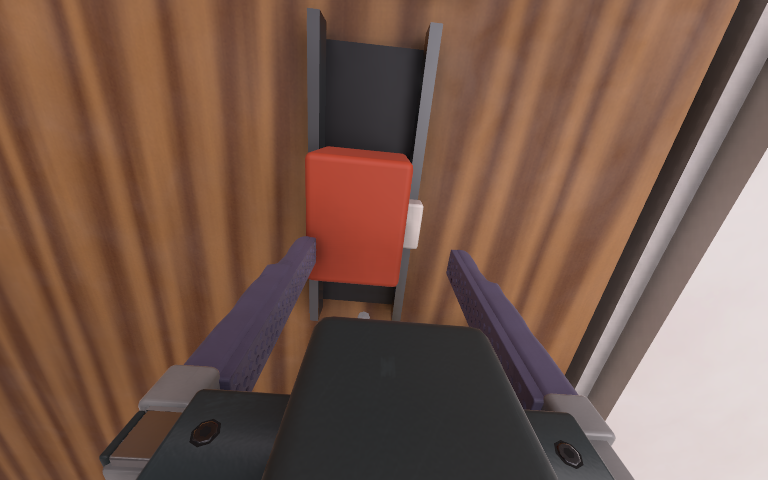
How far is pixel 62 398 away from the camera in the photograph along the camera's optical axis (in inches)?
13.49

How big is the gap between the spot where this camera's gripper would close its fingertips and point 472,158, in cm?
12.6

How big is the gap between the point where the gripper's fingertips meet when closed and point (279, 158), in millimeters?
134

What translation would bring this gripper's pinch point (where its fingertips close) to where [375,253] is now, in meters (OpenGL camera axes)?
(-0.005, 0.001, 0.001)

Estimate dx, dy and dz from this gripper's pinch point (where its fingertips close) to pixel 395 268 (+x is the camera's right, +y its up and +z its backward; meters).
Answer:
(0.008, -0.008, -0.003)

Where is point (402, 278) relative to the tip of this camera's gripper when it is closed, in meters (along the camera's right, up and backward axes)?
(0.017, -0.025, -0.075)

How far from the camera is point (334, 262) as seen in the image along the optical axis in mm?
170

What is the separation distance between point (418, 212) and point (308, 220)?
66mm

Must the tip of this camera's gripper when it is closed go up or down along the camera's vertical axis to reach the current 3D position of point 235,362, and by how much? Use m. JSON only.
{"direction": "down", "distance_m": 0.025}

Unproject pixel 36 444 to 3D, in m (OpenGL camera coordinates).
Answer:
(-0.478, -0.281, -0.377)

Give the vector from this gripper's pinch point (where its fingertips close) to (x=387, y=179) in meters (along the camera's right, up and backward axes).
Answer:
(0.003, 0.043, 0.018)

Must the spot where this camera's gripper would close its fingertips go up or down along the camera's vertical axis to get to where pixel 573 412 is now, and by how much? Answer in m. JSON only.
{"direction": "down", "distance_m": 0.034}

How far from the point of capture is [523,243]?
0.856 feet

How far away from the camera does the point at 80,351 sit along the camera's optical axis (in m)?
0.31

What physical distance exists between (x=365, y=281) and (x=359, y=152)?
3.21 inches

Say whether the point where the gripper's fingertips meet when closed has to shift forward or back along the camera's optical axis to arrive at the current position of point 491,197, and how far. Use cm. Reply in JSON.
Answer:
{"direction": "forward", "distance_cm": 7.6}

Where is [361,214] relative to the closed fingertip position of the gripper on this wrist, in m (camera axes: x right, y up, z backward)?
(-0.012, 0.024, 0.010)

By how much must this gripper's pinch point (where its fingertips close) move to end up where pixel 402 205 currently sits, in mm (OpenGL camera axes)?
(11, 29, 12)

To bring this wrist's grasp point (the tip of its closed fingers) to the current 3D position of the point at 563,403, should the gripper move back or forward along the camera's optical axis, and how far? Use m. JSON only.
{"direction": "back", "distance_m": 0.096}

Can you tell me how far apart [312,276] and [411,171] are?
0.09m
